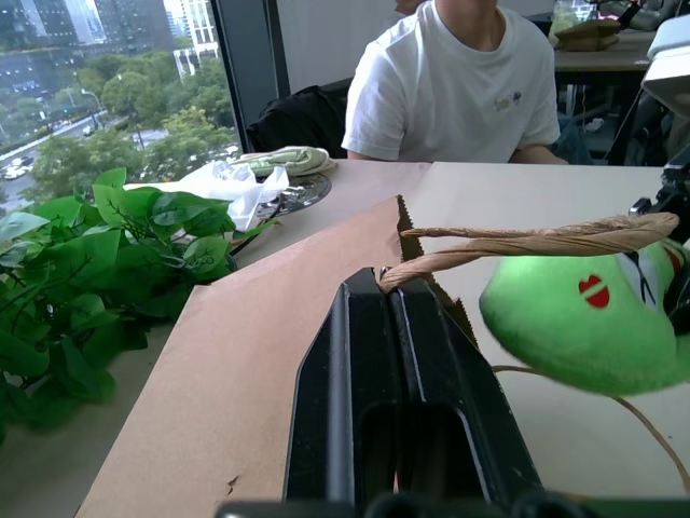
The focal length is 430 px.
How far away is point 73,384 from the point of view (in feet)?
1.02

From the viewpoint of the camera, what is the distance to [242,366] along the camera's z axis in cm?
17.9

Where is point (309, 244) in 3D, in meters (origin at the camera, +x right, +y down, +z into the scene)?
(-0.018, -0.010, 0.230)

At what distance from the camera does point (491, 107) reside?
858 millimetres

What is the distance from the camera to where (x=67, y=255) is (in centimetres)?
33.3

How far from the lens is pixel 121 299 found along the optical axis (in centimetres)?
37.3

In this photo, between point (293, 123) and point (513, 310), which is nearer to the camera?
point (513, 310)

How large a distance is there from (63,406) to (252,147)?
0.67 meters

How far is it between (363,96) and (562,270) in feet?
2.56

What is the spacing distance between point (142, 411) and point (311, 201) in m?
0.47

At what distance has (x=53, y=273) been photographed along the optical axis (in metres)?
0.33

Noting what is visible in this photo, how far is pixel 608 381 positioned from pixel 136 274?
1.192 ft

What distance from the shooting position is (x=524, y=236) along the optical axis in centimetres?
10.5

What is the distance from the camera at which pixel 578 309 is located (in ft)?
0.37

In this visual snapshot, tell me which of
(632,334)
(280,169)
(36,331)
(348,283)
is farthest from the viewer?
(280,169)

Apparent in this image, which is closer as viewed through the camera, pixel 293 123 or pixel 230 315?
pixel 230 315

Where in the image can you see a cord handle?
(519, 240)

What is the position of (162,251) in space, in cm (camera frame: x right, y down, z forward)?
(-16.8, -1.0, 39.0)
